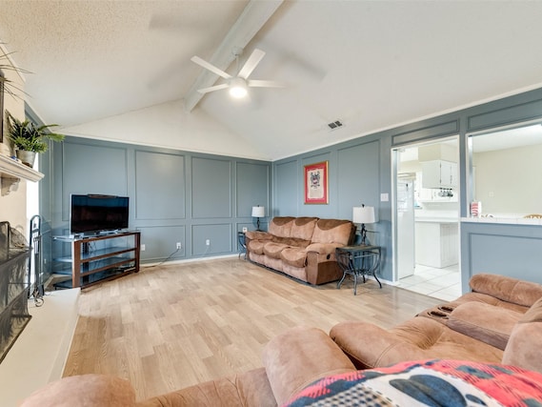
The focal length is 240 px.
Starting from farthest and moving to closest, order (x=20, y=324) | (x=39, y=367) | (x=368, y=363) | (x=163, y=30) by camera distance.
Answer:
(x=163, y=30) → (x=20, y=324) → (x=39, y=367) → (x=368, y=363)

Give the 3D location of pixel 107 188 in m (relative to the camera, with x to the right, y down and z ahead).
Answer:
(-2.93, -0.27, 4.14)

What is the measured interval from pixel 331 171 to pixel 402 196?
4.13 ft

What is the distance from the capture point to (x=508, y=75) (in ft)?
8.13

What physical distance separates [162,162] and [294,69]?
10.0 feet

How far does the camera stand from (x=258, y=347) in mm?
1979

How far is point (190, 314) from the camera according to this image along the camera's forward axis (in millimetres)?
2571

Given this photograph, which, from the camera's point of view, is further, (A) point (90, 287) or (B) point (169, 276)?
(B) point (169, 276)

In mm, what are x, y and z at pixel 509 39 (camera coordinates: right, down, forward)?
(2042, -1411, 2173)

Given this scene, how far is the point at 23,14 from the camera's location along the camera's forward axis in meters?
1.55

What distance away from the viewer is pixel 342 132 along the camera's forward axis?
4.17 m

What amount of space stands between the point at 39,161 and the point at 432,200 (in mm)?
7185

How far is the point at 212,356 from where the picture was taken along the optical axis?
6.05 ft

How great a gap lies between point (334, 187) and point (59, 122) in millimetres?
4672

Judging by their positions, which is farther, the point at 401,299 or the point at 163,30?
the point at 401,299

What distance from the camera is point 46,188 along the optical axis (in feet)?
11.1

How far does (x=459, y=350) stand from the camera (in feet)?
4.03

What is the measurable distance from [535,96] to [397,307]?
2.54 m

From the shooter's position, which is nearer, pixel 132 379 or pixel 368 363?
pixel 368 363

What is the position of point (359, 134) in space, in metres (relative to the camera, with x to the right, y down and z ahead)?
(1.47, -1.15, 4.09)

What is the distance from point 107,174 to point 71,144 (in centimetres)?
69

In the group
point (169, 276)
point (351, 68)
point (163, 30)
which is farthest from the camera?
point (169, 276)

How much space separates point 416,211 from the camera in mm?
5851
